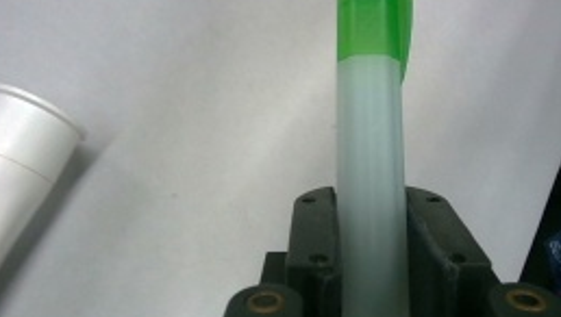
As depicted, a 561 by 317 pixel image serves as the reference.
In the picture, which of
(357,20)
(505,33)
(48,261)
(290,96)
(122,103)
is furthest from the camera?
(505,33)

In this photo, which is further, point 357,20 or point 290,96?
point 290,96

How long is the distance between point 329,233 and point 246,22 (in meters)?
0.13

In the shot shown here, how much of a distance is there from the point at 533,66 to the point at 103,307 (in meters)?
0.23

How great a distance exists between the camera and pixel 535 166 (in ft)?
0.74

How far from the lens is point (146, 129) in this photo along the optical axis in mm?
168

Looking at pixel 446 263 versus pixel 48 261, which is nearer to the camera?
pixel 446 263

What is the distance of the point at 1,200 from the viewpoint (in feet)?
0.42

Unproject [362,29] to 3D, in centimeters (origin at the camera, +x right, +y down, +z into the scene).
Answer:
(1.6, -2.5, 9.2)

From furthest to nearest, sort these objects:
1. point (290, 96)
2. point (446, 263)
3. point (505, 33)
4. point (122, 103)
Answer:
1. point (505, 33)
2. point (290, 96)
3. point (122, 103)
4. point (446, 263)

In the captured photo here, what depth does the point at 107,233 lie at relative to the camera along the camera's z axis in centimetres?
15.4

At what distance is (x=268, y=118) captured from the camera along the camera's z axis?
0.604 feet

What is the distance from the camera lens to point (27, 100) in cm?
13.4

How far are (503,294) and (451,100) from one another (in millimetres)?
167

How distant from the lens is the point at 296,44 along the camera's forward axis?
0.650ft

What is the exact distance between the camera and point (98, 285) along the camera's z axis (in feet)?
0.49

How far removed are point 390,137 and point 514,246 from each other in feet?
0.52

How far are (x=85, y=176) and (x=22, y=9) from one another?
59mm

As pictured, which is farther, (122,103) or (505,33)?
(505,33)

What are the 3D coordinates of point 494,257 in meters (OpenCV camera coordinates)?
(0.097, 0.044, 0.202)

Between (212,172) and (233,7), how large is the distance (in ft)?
0.22

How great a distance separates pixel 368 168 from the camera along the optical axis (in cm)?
8.4

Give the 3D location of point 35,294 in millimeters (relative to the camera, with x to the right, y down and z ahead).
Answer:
(-71, 40, 143)
